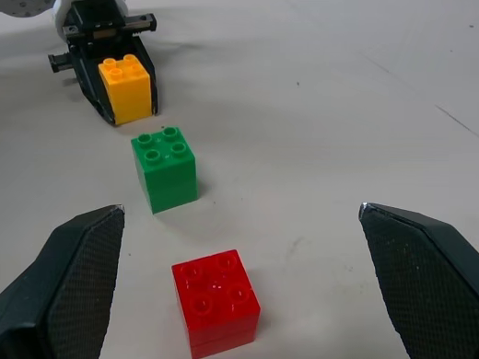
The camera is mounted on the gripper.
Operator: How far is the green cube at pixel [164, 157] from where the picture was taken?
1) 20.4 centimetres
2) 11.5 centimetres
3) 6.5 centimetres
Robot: 1
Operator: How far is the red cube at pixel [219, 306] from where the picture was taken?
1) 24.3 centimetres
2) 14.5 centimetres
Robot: 2
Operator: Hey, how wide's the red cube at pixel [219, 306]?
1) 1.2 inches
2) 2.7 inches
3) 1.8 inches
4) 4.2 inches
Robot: 1
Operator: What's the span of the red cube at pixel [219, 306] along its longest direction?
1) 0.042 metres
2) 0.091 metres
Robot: 1
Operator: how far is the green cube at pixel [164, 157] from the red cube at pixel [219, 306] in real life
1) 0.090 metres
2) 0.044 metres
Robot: 1
